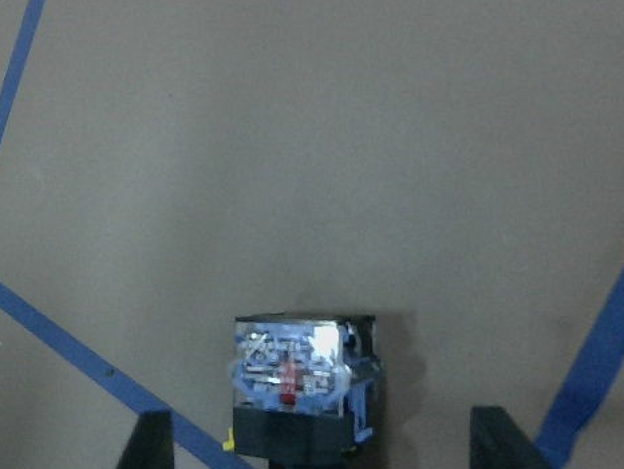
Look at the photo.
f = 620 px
distance the spot at pixel <620, 338> to the spot at pixel <190, 453> (millimetres): 138
estimated 3D distance, the spot at pixel <31, 444> to the spot at pixel <334, 354> (millimetres): 154
estimated depth of the spot at pixel <620, 338> (millimetres): 159
Distance (the spot at pixel <605, 153>, the spot at pixel <178, 405>) (millimetres): 154
